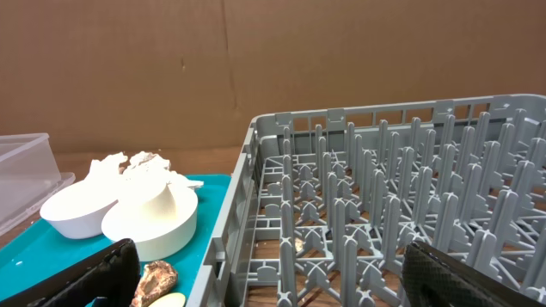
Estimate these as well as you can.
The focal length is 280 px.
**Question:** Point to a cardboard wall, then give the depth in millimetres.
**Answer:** (255, 68), 566 millimeters

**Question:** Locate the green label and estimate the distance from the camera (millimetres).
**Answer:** green label not found

